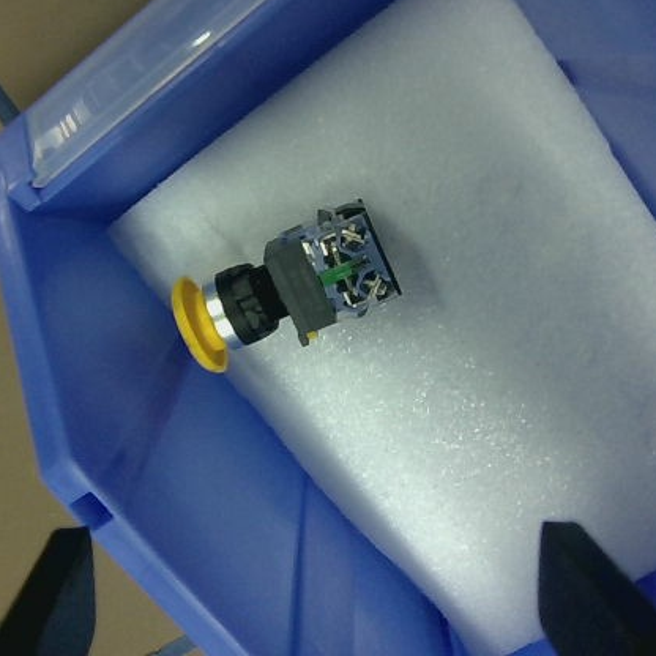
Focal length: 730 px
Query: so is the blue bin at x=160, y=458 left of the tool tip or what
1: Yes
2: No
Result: 1
